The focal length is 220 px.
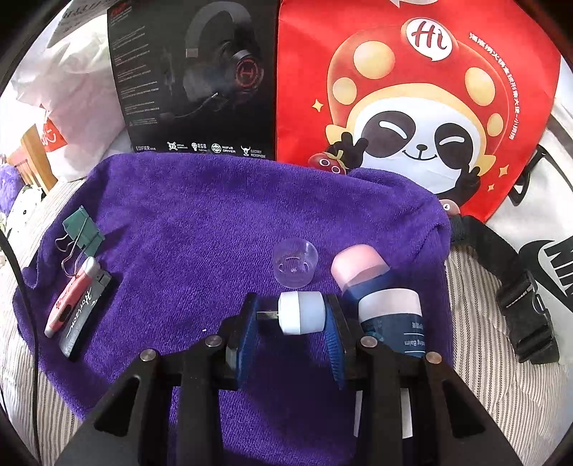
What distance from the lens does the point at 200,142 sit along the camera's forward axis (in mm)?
203

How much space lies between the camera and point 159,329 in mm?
111

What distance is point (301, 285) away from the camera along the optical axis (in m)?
0.135

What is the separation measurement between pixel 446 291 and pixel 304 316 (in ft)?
0.276

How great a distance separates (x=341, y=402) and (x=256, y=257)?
4.10 inches

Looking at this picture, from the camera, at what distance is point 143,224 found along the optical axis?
0.159 meters

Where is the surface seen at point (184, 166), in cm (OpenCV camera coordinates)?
(-9.3, -6.7, 16.7)

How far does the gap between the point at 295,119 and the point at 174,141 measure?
0.148 m

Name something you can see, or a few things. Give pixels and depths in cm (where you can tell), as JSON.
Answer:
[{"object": "small white USB light", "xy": [301, 313], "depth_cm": 10.3}, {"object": "black strap", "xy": [516, 280]}, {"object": "pink cap", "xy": [360, 264], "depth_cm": 12.6}, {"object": "clear cap", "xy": [295, 262]}, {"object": "black lighter", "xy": [84, 317]}, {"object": "towel", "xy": [215, 222], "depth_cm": 16.1}]

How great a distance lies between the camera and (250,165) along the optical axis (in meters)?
0.158

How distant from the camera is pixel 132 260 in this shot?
0.456 ft

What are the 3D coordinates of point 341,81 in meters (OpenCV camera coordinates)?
(0.034, -0.110, 0.117)

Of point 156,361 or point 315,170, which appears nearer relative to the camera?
point 156,361

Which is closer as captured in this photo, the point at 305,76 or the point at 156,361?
the point at 156,361

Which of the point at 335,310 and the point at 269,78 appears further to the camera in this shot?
the point at 269,78

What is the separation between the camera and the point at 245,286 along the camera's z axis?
13.3 cm

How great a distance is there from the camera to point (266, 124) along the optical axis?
17.5 cm

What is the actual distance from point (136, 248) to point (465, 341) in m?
0.266
